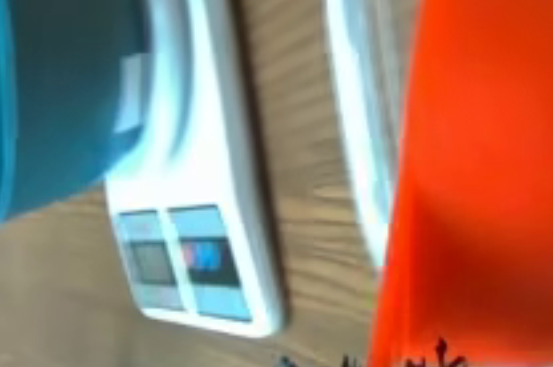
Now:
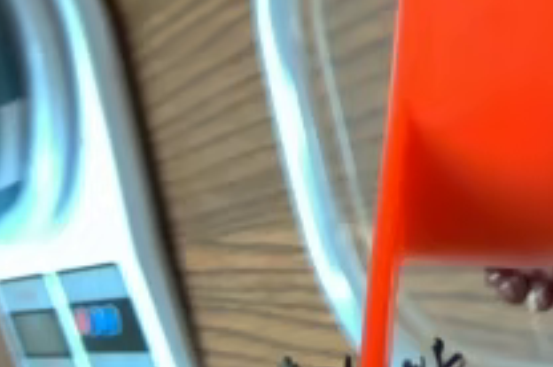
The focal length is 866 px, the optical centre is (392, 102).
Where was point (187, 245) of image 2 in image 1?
[282, 196]
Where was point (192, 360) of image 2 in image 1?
[280, 298]
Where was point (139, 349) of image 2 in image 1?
[233, 284]
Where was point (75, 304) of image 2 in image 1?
[183, 239]
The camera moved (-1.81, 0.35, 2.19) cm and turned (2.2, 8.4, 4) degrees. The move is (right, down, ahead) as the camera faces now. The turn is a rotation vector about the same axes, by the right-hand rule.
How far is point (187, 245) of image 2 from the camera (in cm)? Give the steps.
Same point in image 1: (282, 196)
Lens distortion: small
With the camera's turn undone = (282, 196) rotated by (-2.2, -8.4, -4) degrees = (157, 245)
Parallax in x = 157 - 187 = -30 px
Pixels from centre = 157 - 392 = -235 px
Depth = (focal length × move right - pixels from centre × move ahead) / parallax = (866 × (-1.81) - (-235) × 2.19) / (-30) = (-1567.46 - (-514.65)) / (-30) = -1052.81 / (-30) = 35.1 cm
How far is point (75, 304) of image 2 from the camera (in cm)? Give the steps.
Same point in image 1: (183, 239)
Lens distortion: small
With the camera's turn undone = (183, 239) rotated by (-2.2, -8.4, -4) degrees = (53, 300)
Parallax in x = 53 - 75 = -22 px
Pixels from centre = 53 - 392 = -339 px
Depth = (focal length × move right - pixels from centre × move ahead) / parallax = (866 × (-1.81) - (-339) × 2.19) / (-22) = (-1567.46 - (-742.41)) / (-22) = -825.05 / (-22) = 37.5 cm
